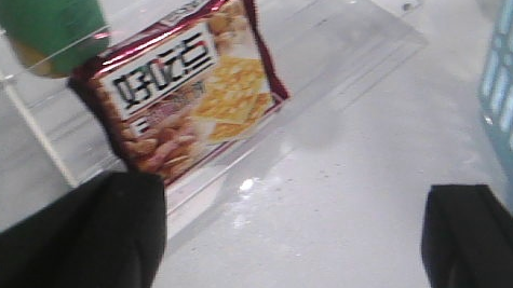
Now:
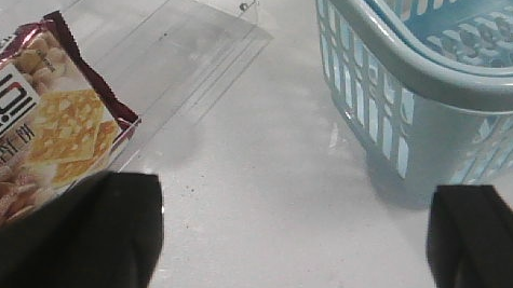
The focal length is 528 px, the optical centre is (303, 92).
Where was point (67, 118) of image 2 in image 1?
[234, 82]
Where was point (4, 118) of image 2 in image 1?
[186, 71]
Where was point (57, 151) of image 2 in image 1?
[218, 111]
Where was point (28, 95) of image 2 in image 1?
[209, 54]
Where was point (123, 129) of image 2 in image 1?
[275, 104]
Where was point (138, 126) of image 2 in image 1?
[287, 104]
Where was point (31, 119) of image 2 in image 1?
[206, 77]
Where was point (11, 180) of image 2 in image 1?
[176, 128]
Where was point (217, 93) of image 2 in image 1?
[365, 87]
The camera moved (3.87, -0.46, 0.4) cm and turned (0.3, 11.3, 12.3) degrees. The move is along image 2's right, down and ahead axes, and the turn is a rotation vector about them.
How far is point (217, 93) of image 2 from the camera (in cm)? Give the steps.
Match in image 1: (365, 87)
Lens distortion: small
With the camera's turn undone = (365, 87) rotated by (-0.3, -11.3, -12.3) degrees = (259, 88)
Disparity in x = 259 - 217 = 42 px
Pixels from centre = 259 - 303 = -44 px
Depth = (focal length * move right - pixels from centre * move ahead) / disparity = (528 * 3.87 - (-44) * 0.4) / 42 = (2043.36 - (-17.6)) / 42 = 2060.96 / 42 = 49.1 cm
